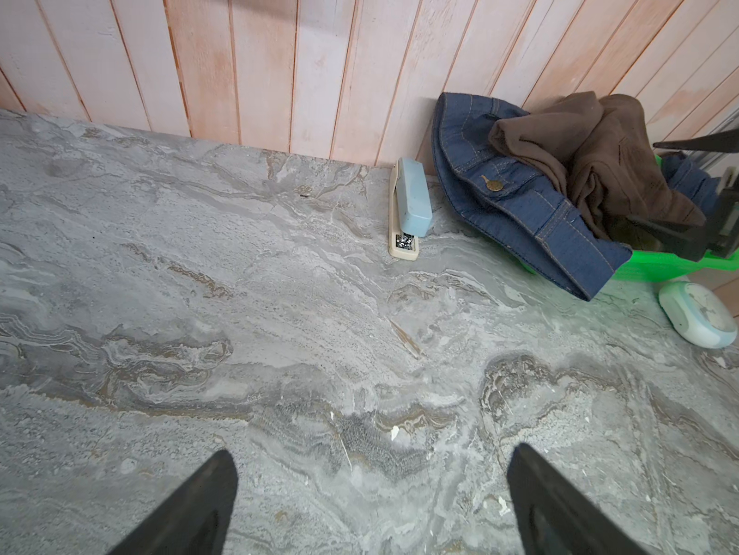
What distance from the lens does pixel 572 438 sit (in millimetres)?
338

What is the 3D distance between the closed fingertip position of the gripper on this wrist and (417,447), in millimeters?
227

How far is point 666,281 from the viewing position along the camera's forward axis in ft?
1.763

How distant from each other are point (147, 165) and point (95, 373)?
0.245 metres

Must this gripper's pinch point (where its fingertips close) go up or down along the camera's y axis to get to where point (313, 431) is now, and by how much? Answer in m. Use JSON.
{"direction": "down", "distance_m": 0.077}

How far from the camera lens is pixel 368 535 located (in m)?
0.247

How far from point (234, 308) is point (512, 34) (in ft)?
1.571

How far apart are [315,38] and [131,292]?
343mm

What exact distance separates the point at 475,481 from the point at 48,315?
412 millimetres

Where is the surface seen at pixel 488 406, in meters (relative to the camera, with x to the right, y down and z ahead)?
(0.130, 0.132, 0.333)

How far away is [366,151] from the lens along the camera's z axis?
515 millimetres

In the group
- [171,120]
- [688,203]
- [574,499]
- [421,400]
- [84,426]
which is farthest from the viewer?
[688,203]

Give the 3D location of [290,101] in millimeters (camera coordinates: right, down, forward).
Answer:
(-110, -228, 440)

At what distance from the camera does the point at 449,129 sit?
0.427 metres

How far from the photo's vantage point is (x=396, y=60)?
42.3 centimetres

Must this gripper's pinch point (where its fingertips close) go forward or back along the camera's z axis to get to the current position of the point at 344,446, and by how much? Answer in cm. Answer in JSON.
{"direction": "forward", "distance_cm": 18.5}

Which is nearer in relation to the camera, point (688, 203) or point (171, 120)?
point (171, 120)

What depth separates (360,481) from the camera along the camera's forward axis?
10.45 inches

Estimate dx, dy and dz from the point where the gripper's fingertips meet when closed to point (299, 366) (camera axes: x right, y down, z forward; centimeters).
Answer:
(-6.8, 2.9, 21.2)

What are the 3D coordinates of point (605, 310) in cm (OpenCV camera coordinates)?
(35.7, 4.7, 46.4)

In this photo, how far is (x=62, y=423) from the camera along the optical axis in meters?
0.237

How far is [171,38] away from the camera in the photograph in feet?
1.208

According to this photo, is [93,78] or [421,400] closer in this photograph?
[421,400]

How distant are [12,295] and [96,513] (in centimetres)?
19.6

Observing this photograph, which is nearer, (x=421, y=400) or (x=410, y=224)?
(x=421, y=400)

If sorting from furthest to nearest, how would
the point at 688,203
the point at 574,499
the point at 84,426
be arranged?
the point at 688,203, the point at 84,426, the point at 574,499

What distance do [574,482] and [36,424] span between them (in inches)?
18.89
